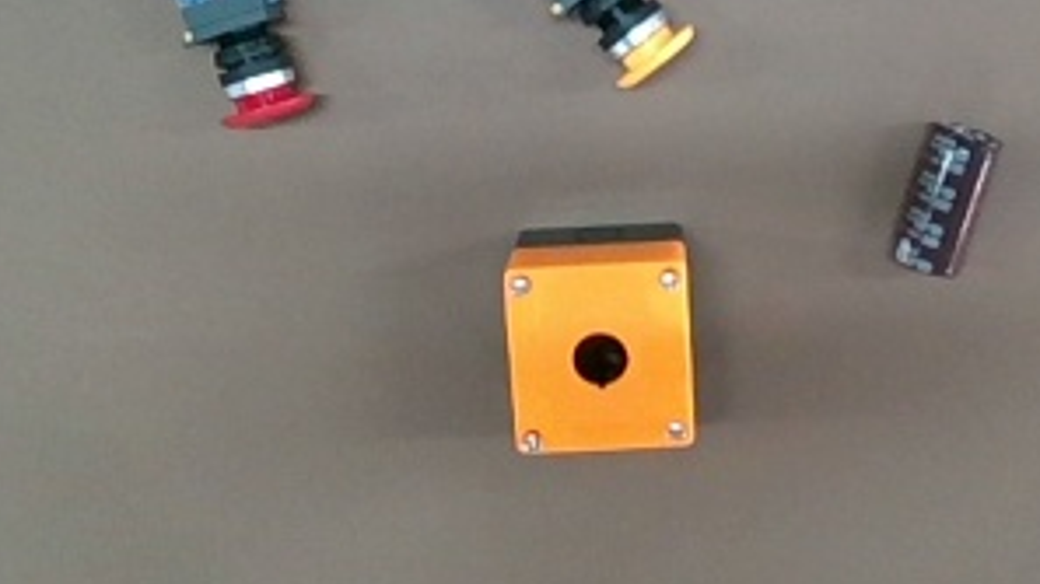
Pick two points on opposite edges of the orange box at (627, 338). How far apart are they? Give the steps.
Real size ~ 7.2 cm
Edge pixels: (510, 344), (692, 335)
Size in pixels = sqrt((692 - 510)**2 + (344 - 335)**2) = 182 px
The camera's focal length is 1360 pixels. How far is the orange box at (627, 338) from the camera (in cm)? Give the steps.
Distance from the camera = focal length * real size / size in pixels = 1360 * 7.2 / 182 = 53.8 cm
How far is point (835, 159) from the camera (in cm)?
58.3
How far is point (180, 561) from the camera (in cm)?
61.6
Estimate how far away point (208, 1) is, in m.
0.536
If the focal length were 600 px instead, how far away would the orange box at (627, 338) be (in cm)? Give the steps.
Distance from the camera = focal length * real size / size in pixels = 600 * 7.2 / 182 = 23.7 cm
